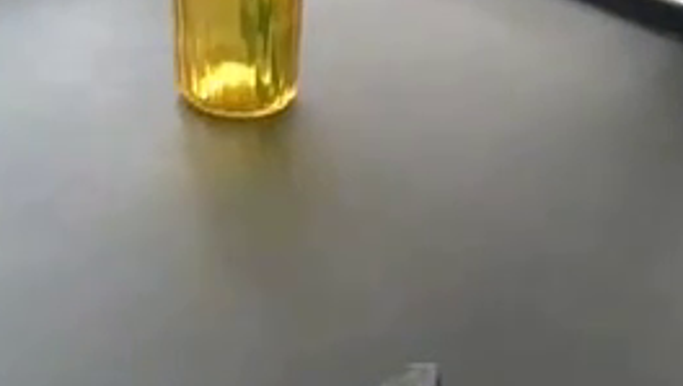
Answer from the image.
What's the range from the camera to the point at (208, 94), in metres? That's 0.437 metres.
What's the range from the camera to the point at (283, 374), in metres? That's 0.310 metres.
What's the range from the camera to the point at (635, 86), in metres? That's 0.523 metres.
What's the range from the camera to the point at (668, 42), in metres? That's 0.586 metres.
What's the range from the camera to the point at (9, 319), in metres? That's 0.324 metres.
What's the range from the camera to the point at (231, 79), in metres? That's 0.431 metres.
